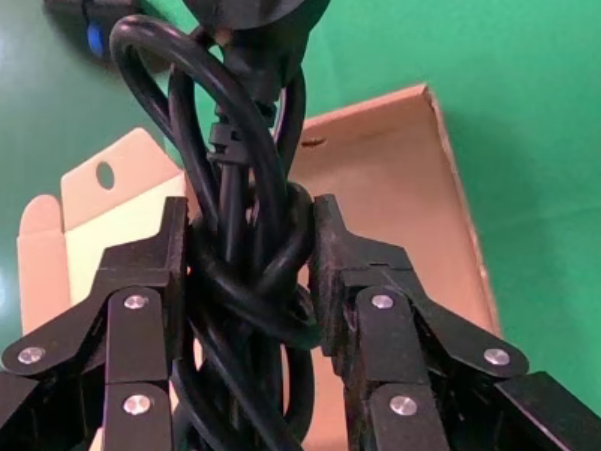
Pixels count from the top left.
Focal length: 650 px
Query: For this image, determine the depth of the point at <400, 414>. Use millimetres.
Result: 98 millimetres
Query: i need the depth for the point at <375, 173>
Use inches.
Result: 18.2 inches
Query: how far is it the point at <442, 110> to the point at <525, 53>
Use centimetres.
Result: 6.2 centimetres
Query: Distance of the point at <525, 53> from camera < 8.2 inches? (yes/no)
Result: No
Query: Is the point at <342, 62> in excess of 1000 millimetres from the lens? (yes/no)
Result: No
